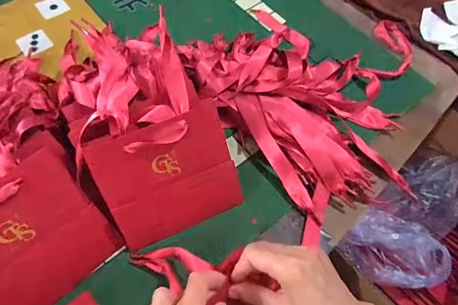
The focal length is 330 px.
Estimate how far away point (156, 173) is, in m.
0.354
